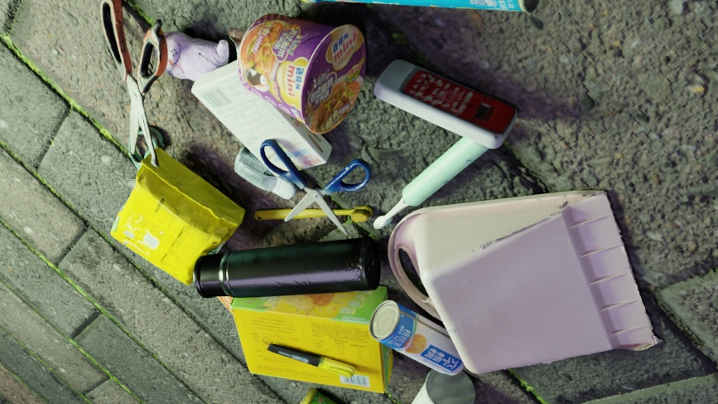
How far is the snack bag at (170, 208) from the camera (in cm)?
109.1
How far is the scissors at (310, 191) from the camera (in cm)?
90.6
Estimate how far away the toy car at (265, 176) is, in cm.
96.1
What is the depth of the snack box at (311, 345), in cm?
106.9
